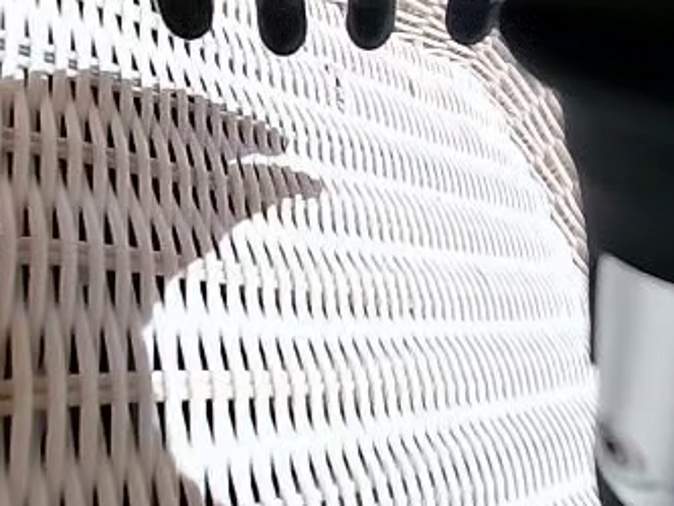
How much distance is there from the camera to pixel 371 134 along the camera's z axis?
0.236 m

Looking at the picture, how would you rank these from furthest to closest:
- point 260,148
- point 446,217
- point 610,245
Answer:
point 446,217 > point 260,148 > point 610,245

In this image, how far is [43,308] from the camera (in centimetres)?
11.7

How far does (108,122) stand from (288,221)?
0.188 feet

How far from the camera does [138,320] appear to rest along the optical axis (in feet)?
0.432

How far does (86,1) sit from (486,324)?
0.168m

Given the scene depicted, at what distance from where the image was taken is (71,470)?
0.107 meters

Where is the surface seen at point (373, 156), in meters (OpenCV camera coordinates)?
(0.013, -0.036, 0.231)

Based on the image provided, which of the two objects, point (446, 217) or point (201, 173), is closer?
point (201, 173)

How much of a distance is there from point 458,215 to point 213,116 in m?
0.114

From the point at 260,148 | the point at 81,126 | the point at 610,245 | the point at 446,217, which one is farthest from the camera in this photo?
the point at 446,217

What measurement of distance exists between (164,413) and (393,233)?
0.113m

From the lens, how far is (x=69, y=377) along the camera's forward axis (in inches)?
4.48

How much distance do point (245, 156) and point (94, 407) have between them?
90mm

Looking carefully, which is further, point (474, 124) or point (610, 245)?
point (474, 124)

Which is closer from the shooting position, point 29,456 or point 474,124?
point 29,456

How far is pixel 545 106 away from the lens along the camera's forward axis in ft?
1.066

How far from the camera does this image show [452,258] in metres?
0.235

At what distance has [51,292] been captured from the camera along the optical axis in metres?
0.120

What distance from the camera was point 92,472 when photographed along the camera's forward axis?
109mm

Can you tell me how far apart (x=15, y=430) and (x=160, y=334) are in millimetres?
37

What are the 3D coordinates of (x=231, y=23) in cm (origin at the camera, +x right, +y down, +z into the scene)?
(-3.6, -7.8, 20.8)

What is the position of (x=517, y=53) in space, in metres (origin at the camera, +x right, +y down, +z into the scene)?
(0.018, -0.020, 0.063)
